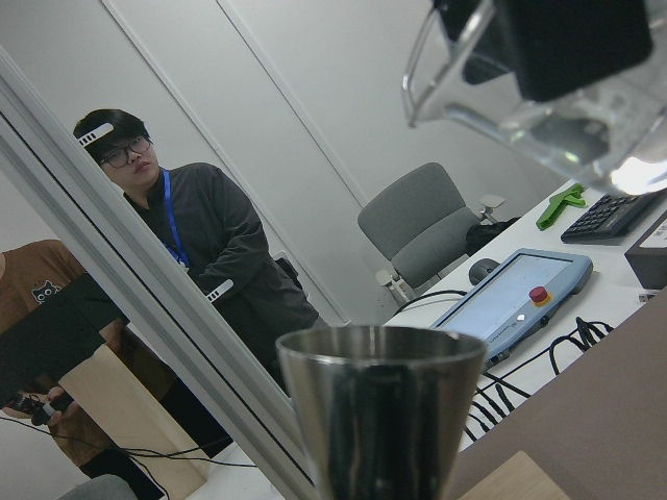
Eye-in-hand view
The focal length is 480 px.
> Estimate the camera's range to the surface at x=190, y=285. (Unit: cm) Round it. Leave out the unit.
45
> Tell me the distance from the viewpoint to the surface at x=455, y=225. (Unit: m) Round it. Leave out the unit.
2.06
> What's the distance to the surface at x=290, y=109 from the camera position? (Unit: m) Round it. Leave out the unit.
2.34
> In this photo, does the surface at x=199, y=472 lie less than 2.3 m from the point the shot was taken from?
yes
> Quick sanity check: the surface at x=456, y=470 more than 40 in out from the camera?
no
